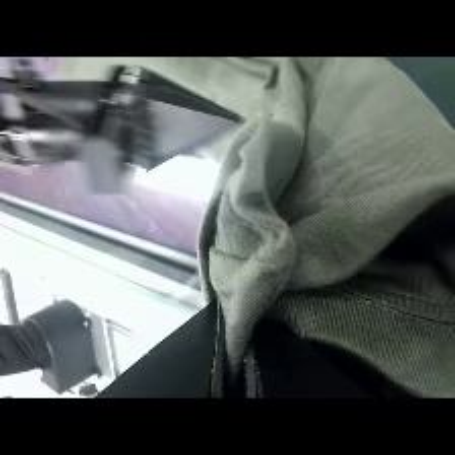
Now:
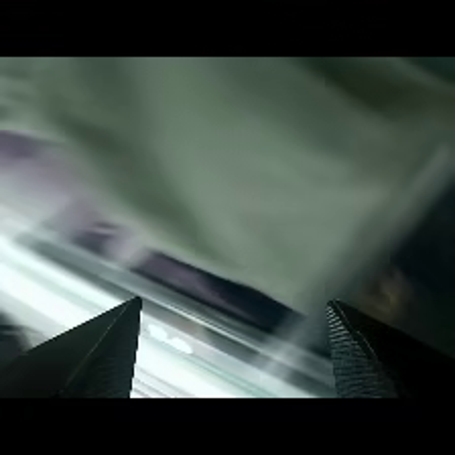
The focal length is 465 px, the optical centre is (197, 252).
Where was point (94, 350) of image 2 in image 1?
on the gripper
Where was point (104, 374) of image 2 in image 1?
on the gripper
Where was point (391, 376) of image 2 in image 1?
on the gripper
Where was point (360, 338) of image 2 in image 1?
on the gripper
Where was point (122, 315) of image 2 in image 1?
on the gripper
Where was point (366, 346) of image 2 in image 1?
on the gripper
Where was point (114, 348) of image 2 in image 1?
on the gripper
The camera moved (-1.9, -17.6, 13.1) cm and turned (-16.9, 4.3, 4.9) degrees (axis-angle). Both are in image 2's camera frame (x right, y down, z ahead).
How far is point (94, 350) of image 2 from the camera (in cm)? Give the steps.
Match in image 1: it moves with the camera, so can't triangulate
Depth by eye ≈ 13.3 cm
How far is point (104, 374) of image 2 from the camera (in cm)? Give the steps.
Match in image 1: it moves with the camera, so can't triangulate
Depth by eye ≈ 14.0 cm
